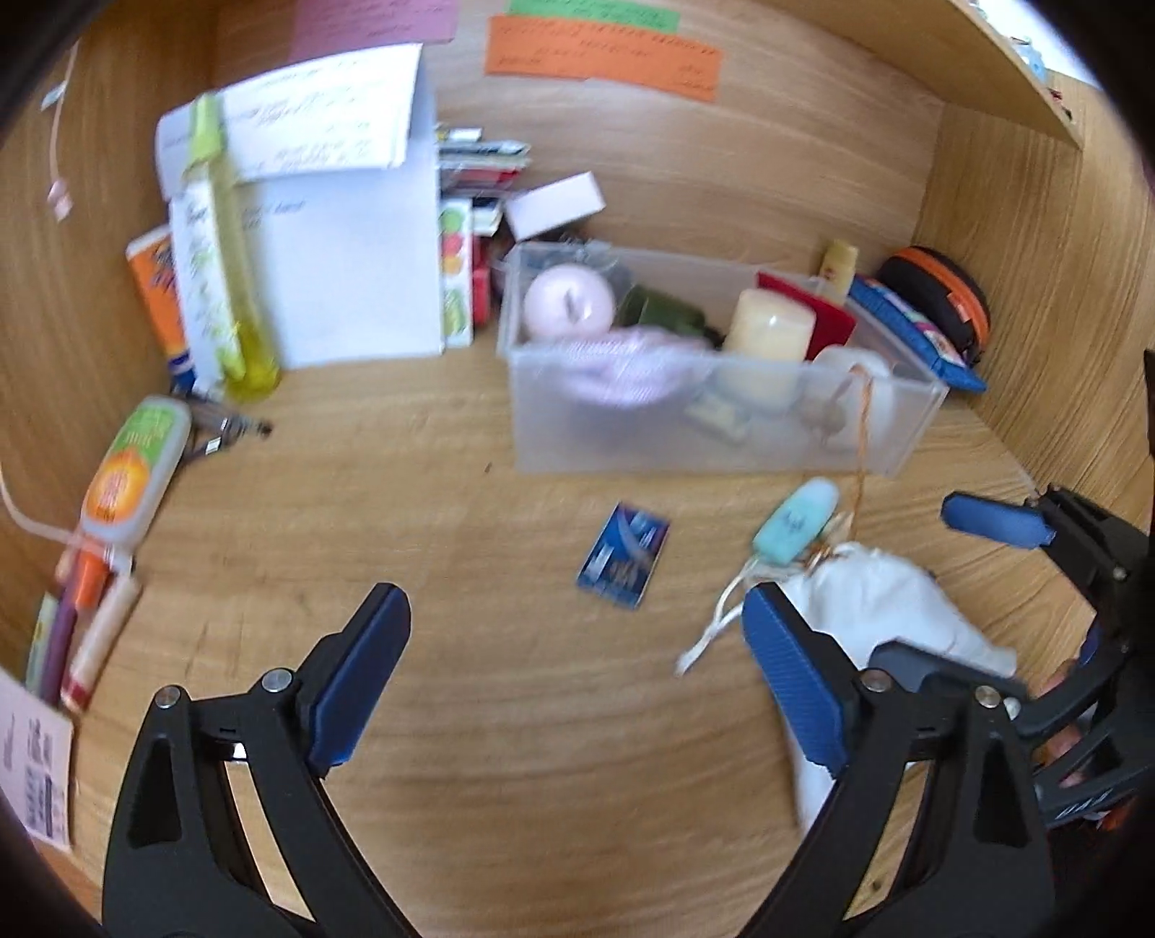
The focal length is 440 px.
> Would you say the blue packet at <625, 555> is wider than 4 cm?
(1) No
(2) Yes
1
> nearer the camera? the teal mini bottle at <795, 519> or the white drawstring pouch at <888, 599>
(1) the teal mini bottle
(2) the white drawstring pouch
2
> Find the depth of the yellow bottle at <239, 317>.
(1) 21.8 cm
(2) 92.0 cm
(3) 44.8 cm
1
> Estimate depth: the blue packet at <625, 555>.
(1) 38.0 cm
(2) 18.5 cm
2
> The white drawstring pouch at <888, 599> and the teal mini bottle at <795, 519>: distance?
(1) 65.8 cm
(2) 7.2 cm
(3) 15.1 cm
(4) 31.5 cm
2
